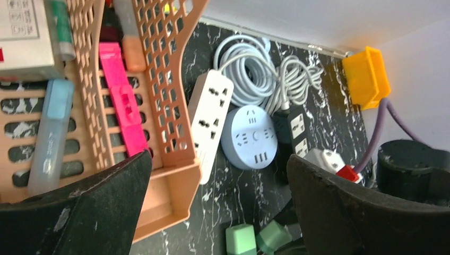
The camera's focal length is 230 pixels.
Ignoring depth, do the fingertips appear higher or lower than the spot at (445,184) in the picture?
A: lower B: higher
B
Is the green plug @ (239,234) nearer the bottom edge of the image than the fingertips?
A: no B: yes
B
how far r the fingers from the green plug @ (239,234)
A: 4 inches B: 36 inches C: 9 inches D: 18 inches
C
